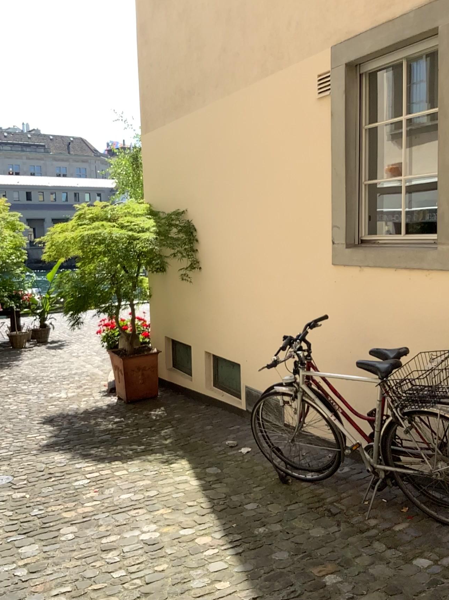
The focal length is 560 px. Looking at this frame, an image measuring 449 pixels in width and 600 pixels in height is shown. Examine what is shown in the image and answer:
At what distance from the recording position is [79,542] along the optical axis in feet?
10.3

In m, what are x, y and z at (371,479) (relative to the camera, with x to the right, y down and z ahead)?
(0.93, 1.13, 3.55)

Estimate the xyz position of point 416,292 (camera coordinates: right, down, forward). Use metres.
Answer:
(1.20, -0.05, 3.48)

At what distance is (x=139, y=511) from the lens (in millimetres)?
3483

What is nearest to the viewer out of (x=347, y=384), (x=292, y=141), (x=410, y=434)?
(x=410, y=434)

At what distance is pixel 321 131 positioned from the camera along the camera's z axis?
13.8 feet

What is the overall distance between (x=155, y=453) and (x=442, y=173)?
2.99 metres

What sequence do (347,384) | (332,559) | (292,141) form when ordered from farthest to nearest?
(292,141) > (347,384) > (332,559)

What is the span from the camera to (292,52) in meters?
4.34

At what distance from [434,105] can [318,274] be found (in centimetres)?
144

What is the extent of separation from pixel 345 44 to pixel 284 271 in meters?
1.76

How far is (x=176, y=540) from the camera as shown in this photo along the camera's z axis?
3069 millimetres

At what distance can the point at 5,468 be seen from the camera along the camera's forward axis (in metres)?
4.37

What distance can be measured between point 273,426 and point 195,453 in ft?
2.22

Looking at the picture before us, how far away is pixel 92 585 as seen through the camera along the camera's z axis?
2.67 meters

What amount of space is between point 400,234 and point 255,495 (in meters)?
2.13

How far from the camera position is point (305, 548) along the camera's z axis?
2.90 metres

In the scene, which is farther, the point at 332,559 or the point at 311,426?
the point at 311,426

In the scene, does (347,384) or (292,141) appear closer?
(347,384)

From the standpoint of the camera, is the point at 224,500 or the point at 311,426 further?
the point at 311,426

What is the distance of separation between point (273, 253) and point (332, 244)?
0.77 m

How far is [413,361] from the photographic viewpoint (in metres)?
3.51

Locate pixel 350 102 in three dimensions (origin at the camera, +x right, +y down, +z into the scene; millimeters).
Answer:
(902, -1410, 3979)
